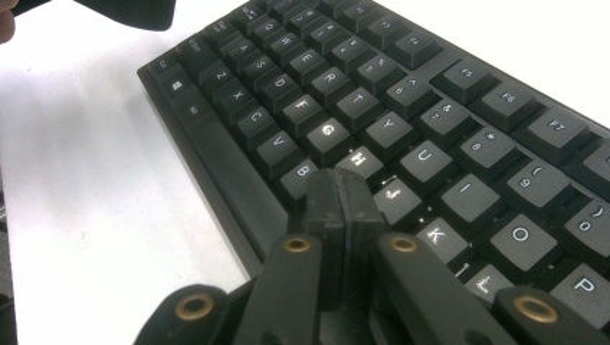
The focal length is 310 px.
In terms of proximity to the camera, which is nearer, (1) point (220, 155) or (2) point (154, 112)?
(1) point (220, 155)

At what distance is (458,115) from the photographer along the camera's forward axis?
4.63 inches

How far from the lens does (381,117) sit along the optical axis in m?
0.13

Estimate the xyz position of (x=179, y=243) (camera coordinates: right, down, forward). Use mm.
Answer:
(-55, 31, 137)

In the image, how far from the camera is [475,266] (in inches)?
3.62

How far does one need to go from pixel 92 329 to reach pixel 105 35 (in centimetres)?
21.4

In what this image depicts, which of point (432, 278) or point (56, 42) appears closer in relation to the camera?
point (432, 278)

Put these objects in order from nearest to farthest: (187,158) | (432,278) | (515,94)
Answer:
(432,278)
(515,94)
(187,158)

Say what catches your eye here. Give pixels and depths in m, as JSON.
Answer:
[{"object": "keyboard", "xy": [403, 108], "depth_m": 0.125}]

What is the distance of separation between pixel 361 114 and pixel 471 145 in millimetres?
42

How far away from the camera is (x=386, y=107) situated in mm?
133

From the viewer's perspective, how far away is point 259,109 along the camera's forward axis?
0.465 feet

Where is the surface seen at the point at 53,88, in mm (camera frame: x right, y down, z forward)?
(-173, -58, 215)

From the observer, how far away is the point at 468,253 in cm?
9.4

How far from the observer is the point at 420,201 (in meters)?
0.10

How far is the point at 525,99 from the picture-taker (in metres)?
0.11

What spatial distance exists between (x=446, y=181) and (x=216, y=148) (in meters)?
0.09

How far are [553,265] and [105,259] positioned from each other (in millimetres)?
169
